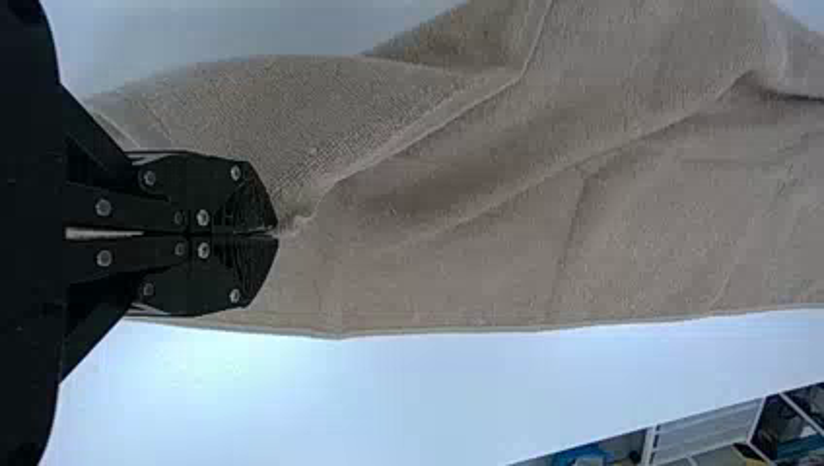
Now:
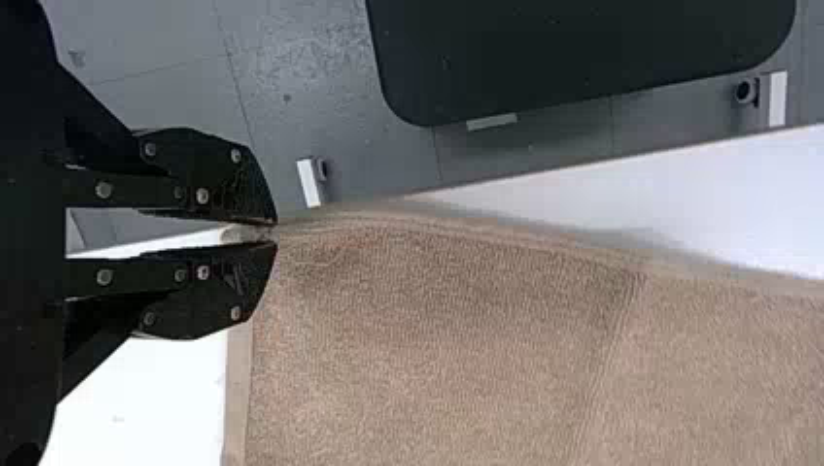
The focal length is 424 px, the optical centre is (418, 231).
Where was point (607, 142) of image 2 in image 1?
out of view
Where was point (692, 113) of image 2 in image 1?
out of view
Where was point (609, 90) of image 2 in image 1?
out of view
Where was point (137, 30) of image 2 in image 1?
out of view
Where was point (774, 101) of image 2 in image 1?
out of view
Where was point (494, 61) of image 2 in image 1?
out of view
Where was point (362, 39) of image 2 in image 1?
out of view
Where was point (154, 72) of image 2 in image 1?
out of view
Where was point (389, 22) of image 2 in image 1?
out of view
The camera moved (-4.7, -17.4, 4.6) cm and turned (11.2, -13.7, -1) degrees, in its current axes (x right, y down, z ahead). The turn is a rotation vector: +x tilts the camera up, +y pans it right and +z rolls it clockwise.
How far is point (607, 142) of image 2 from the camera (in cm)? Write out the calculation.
In image 1: out of view, so can't triangulate
Depth ≈ 93.9 cm
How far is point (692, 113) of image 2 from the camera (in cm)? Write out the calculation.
In image 1: out of view, so can't triangulate
Depth ≈ 91.5 cm
